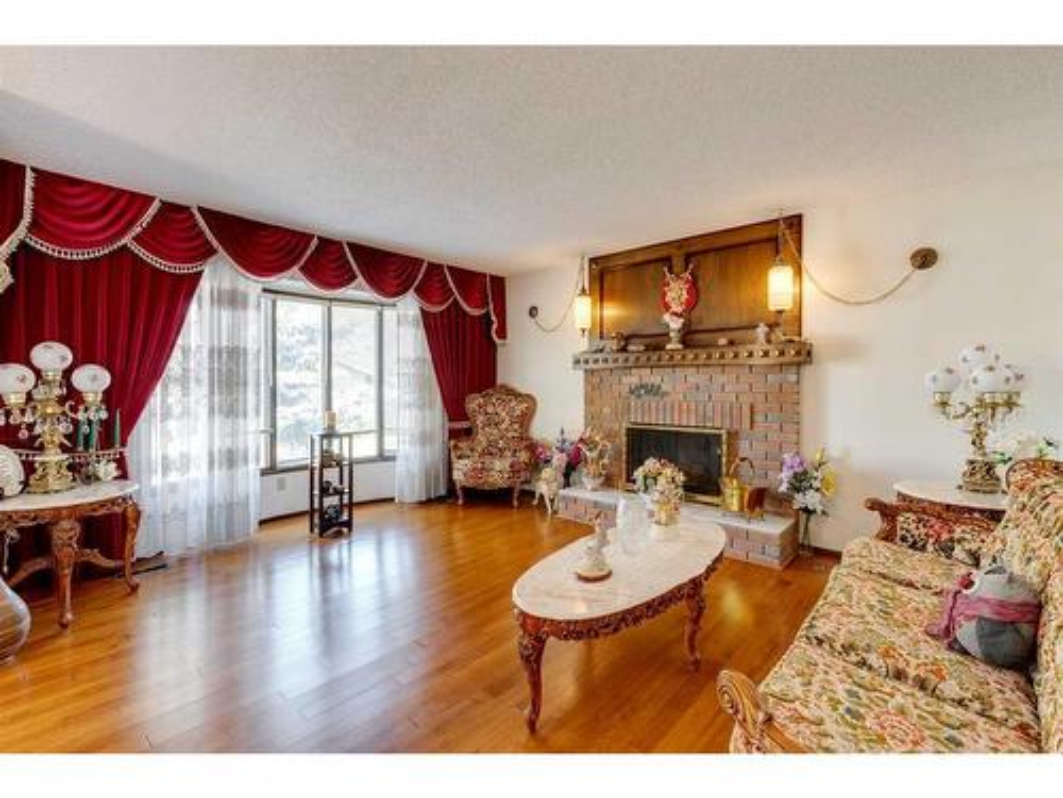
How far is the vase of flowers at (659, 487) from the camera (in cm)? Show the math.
Endpoints: (659, 458), (659, 525)
Actual size ≈ 36.5 cm
Size in the image = 525 - 458 = 67 px
Focal length ≈ 480 px
Distance = focal length × actual size / size in the image = 480 × 36.5 / 67 = 261.5 cm
